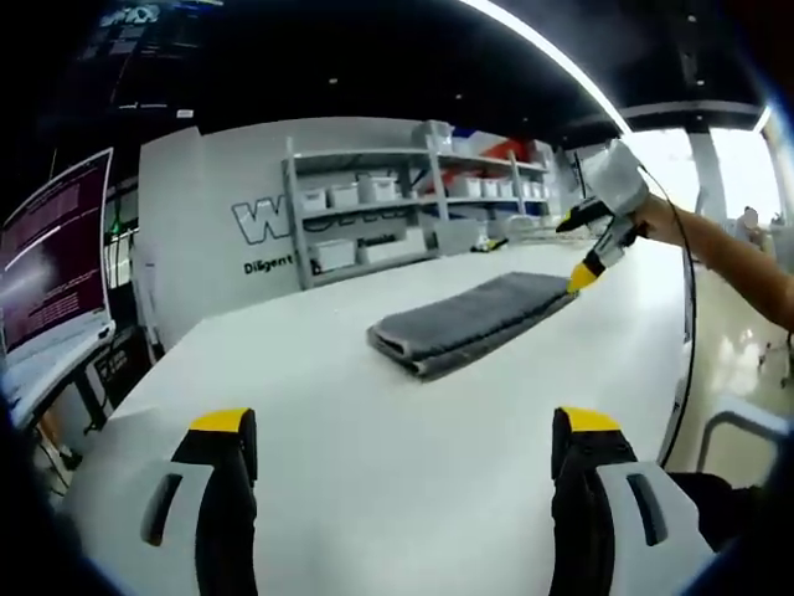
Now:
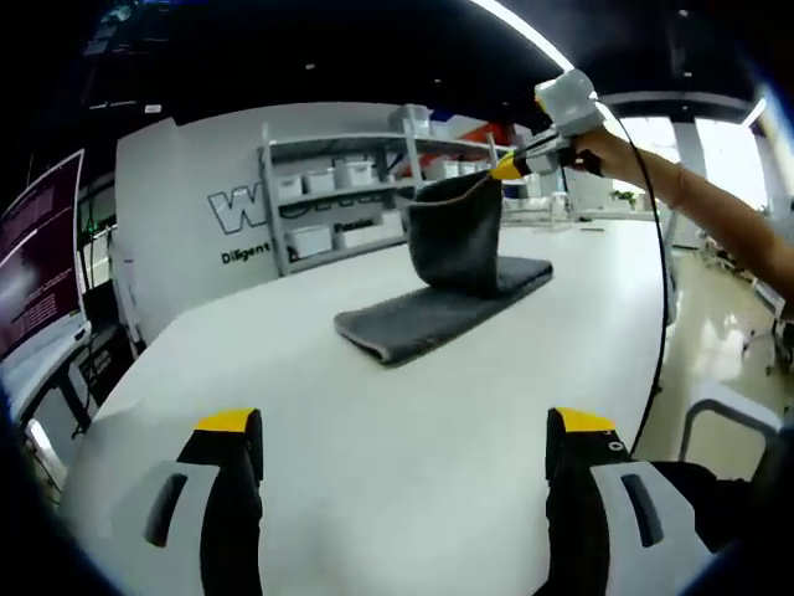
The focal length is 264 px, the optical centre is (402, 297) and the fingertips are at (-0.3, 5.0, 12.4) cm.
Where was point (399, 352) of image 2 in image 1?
[435, 364]
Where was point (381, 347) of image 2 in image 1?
[418, 358]
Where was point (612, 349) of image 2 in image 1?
[634, 364]
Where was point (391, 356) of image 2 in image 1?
[427, 369]
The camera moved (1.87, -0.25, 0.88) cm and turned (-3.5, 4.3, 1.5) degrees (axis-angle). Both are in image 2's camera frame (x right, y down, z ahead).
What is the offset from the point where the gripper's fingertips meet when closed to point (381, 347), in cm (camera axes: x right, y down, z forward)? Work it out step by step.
Same point in image 1: (418, 358)
Lens distortion: small
With the camera's turn undone = (418, 358) rotated by (3.5, -4.3, -1.5) degrees = (399, 341)
Shift in x = 399 - 381 = 18 px
Pixels from centre = 399 - 402 = -3 px
Depth = (focal length · move right - pixels from centre · move ahead) / shift = (264 · 1.87 - (-3) · 0.88) / 18 = (493.68 - (-2.64)) / 18 = 496.32 / 18 = 27.6 cm
Right of the camera = (x - centre x) · depth / focal length = (381 - 402) · 27.6 / 264 = -2.2 cm
Down from the camera = (y - centre y) · depth / focal length = (347 - 297) · 27.6 / 264 = 5.2 cm
From the fingertips = (right, down, depth) - fingertips = (-2.2, 5.2, 27.6) - (-0.3, 5.0, 12.4) = (-1.9, 0.2, 15.2) cm
Between the fingers? no
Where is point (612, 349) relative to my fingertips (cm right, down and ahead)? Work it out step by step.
Same point in image 1: (634, 364)
Lens distortion: too large to triangulate
Depth ≈ 18.7 cm
Right of the camera ≈ 19.8 cm
Down from the camera ≈ 4.9 cm
From the fingertips = (right, down, depth) - fingertips = (19.8, 4.9, 18.7) - (-0.3, 5.0, 12.4) = (20.1, -0.1, 6.3) cm
Between the fingers? no
